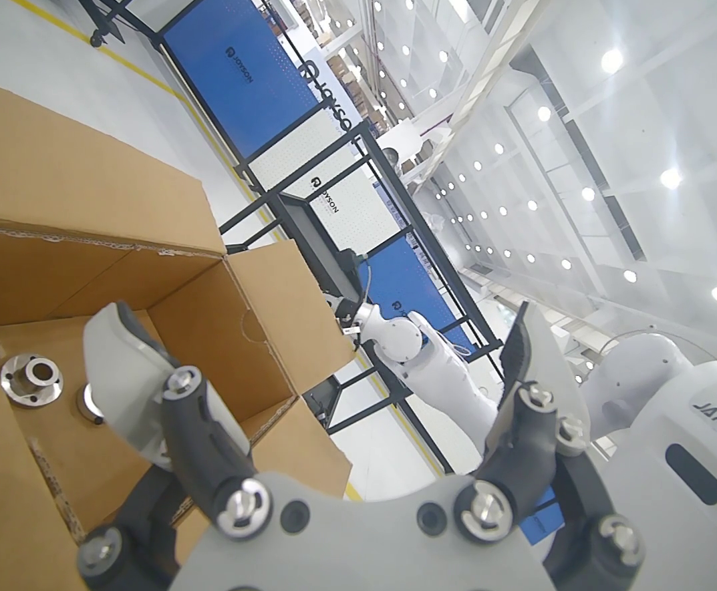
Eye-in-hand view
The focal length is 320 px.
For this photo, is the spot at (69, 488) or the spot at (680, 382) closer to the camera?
Looks like the spot at (69, 488).
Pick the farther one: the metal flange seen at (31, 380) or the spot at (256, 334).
That's the spot at (256, 334).
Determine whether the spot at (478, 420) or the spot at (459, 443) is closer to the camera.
Should be the spot at (478, 420).
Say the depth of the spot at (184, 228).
Approximately 38.7 centimetres.
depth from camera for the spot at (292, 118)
The depth is 290.9 centimetres.
